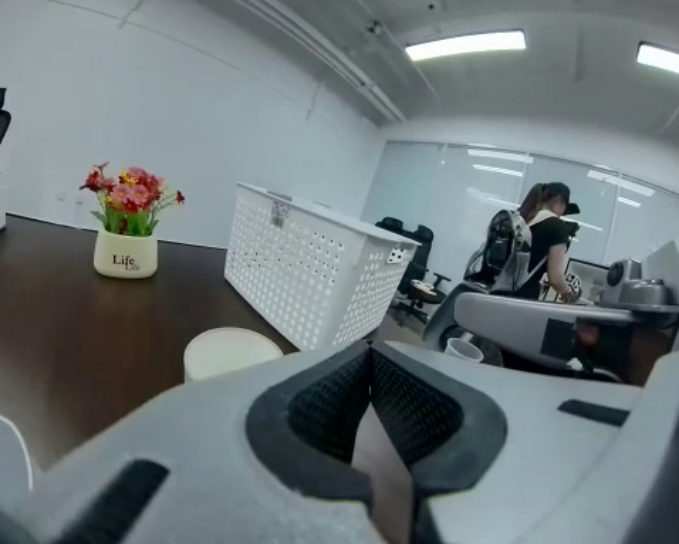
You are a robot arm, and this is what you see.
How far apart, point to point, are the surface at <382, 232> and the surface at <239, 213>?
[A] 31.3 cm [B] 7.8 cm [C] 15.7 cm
A

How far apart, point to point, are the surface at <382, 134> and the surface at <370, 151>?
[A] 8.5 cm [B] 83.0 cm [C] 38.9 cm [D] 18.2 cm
C

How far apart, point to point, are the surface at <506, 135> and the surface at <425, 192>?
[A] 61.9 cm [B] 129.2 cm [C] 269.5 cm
B

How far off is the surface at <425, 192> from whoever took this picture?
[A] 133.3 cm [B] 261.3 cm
B

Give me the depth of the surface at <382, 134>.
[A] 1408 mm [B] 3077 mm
B

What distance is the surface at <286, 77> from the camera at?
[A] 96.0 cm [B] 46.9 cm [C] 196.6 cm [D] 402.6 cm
C

